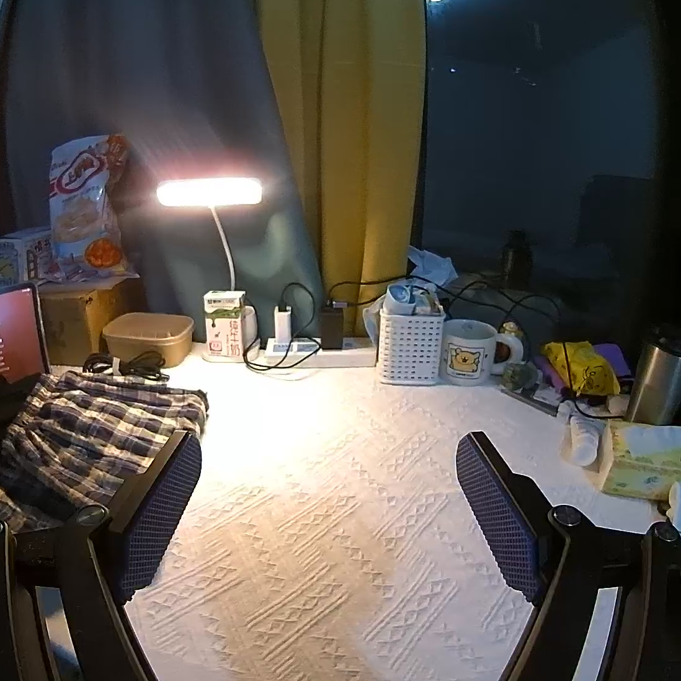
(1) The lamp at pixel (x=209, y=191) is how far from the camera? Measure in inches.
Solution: That's 19.9in.
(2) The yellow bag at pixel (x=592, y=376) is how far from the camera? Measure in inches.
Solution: That's 18.7in.
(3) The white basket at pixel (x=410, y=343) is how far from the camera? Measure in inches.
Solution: That's 22.2in.
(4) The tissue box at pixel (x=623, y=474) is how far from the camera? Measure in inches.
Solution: That's 11.9in.
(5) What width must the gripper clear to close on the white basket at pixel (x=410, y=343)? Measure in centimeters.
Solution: I'd estimate 9.5cm.
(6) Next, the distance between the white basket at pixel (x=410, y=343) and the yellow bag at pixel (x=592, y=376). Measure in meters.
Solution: About 0.293m.
